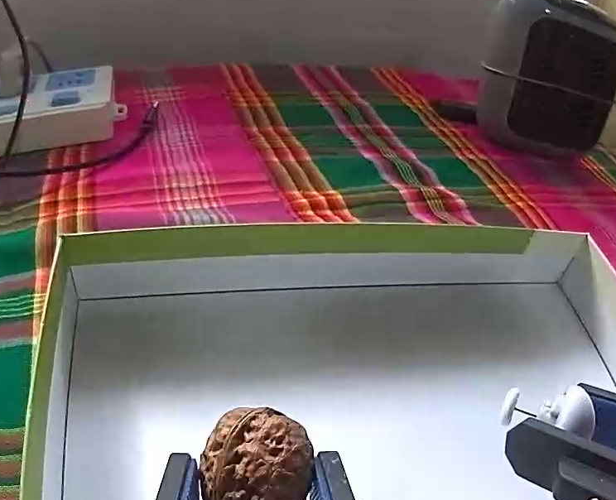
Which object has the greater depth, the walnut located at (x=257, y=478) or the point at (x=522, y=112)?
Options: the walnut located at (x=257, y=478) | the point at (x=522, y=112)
the point at (x=522, y=112)
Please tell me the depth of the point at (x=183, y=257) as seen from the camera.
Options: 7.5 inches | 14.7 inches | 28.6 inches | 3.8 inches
7.5 inches
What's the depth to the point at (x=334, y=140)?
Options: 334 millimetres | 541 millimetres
334 millimetres
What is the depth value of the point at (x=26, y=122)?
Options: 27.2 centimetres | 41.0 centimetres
27.2 centimetres
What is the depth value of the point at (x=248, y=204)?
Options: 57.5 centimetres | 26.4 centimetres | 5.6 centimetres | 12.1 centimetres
26.4 centimetres
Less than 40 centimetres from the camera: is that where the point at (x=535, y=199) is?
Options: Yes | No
Yes
